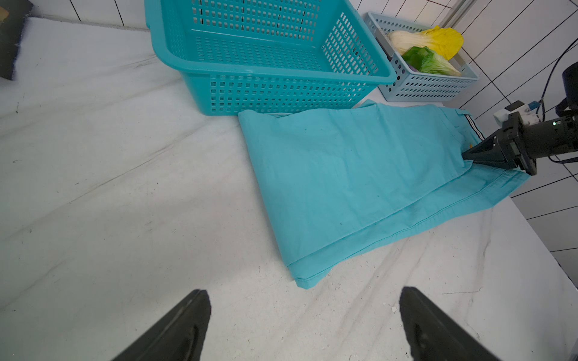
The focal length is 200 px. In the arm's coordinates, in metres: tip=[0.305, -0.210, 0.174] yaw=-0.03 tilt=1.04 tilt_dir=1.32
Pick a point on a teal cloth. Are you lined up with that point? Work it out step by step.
Teal cloth: pixel (364, 174)
Going straight down, the gripper lands at: (246, 301)
Gap right in the picture ≈ 0.161 m
Gap up in the picture ≈ 0.164 m
Picture right, in the arm's axes = (cos(yaw), sin(yaw)) = (cos(-0.03), sin(-0.03)) = (1.000, -0.030)
Picture up, in the arm's axes = (-sin(yaw), cos(yaw)) = (0.030, 1.000)
Move = gap right * picture right + gap up * picture up = 0.161 * (1.000, -0.030) + 0.164 * (0.030, 1.000) = (0.166, 0.159) m
Target = tip + move = (0.305, -0.210) + (0.166, 0.159) = (0.471, -0.051) m
Length of the move = sqrt(0.166^2 + 0.159^2) = 0.230 m
Lined up (within 0.02 m)? 0.230 >= 0.02, so no
